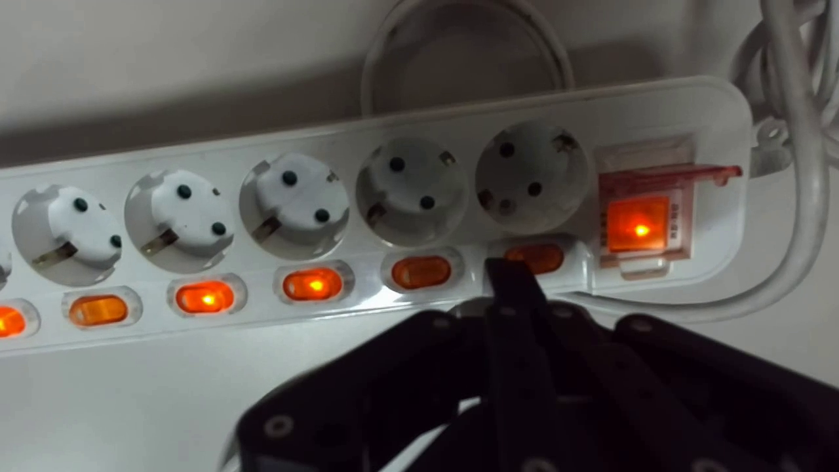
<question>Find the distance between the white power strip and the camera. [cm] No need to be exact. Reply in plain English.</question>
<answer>Estimated at 19 centimeters.</answer>
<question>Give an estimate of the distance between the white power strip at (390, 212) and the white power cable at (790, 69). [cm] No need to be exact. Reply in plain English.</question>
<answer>Roughly 14 centimeters.</answer>
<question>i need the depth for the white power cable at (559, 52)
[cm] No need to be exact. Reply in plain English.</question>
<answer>I'd estimate 20 centimeters.</answer>
